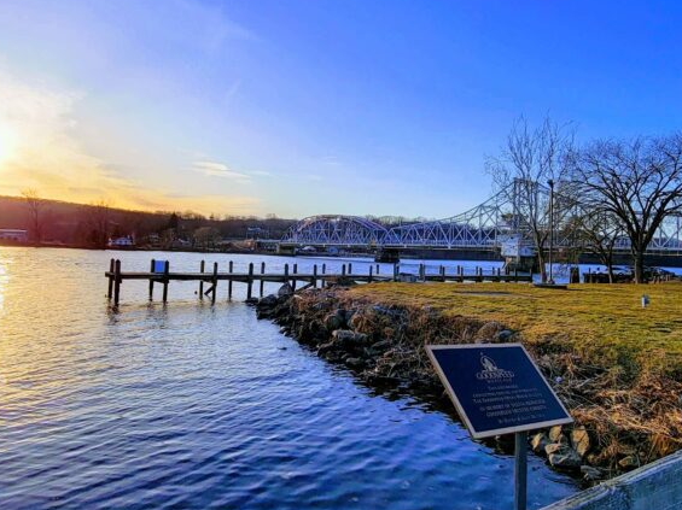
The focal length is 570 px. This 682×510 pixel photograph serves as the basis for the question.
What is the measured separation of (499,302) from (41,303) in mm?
22770

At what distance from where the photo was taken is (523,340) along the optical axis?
12.6 metres

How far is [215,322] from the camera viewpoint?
1006 inches

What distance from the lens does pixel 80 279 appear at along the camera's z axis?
151 feet

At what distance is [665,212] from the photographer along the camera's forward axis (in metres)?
33.7

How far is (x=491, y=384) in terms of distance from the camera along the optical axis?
2347 mm

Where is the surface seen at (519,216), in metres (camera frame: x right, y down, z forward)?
(11.63, -2.47, 36.85)

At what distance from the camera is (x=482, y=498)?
702 centimetres

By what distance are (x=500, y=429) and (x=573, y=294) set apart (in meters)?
24.4

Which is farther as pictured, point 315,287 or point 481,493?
point 315,287

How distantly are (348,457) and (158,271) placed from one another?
31903mm

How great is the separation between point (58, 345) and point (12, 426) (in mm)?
8872

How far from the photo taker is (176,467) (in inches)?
308

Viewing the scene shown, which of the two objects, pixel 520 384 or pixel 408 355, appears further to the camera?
pixel 408 355

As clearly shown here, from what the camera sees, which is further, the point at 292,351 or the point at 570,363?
the point at 292,351

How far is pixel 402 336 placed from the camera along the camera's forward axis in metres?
16.7

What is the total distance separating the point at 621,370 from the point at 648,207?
27.9 m

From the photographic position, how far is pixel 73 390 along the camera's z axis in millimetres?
12059

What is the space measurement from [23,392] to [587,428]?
10.8m

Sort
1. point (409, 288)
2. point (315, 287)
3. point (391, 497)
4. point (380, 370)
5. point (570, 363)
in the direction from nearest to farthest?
point (391, 497), point (570, 363), point (380, 370), point (409, 288), point (315, 287)

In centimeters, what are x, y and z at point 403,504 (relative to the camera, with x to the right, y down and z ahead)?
(76, 302, 685)

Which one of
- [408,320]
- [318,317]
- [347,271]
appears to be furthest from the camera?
[347,271]

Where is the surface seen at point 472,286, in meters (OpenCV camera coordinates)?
(7.24, 1.76, 31.12)
